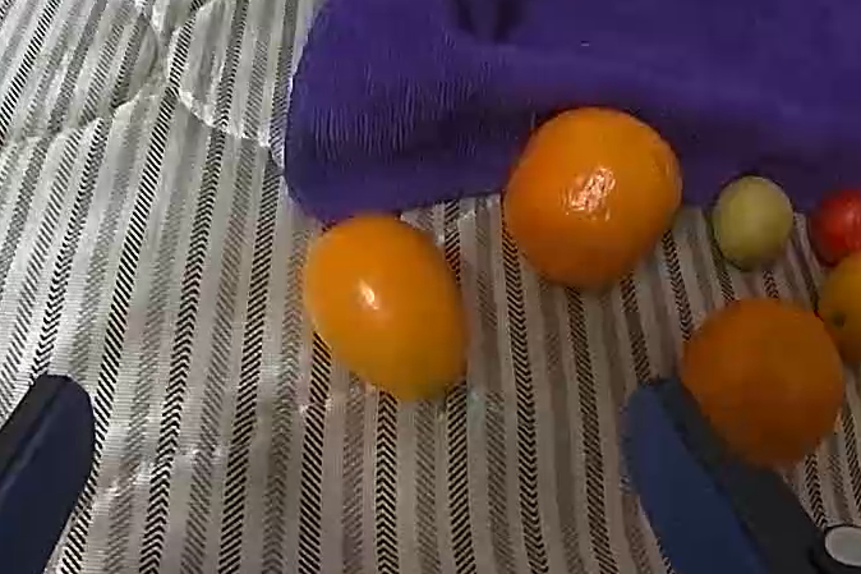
Which side of the small red fruit seen at (846, 226) needs a block so the orange fruit seen at (590, 197) can't slide sideways into it, right or left, from the camera's view? left
After rotating the frame by 180°, which direction from the small red fruit seen at (846, 226), left or right, would you look to find the orange fruit seen at (590, 197)? right
